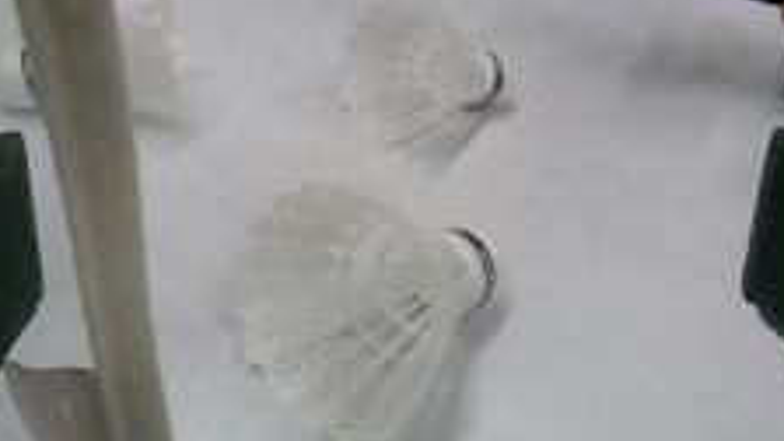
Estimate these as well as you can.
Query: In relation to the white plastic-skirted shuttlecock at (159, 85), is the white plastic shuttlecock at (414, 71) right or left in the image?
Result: Right
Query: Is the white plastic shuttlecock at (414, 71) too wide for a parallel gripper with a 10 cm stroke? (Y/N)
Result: N
